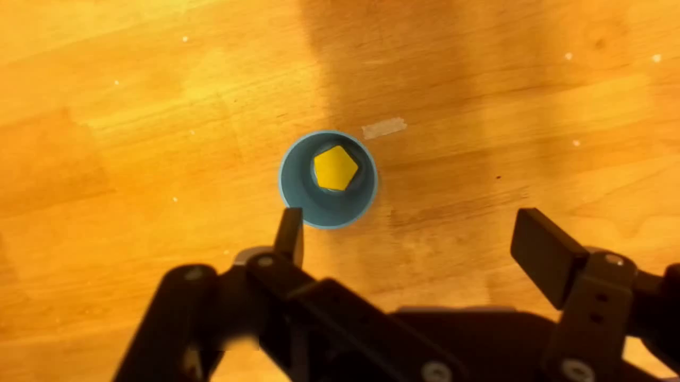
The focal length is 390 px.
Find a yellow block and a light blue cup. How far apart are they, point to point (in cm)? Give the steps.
Yellow block: pixel (336, 168), depth ≈ 37.8 cm
Light blue cup: pixel (329, 210), depth ≈ 35.5 cm
Difference across the image ≈ 4.0 cm
Depth difference = 37.8 - 35.5 = 2.3 cm
Distance = sqrt(difference across the image^2 + depth difference^2) = sqrt(4.0^2 + 2.3^2) = 4.6 cm
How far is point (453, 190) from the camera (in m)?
0.385
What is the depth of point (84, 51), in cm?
40.1
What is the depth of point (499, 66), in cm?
36.1
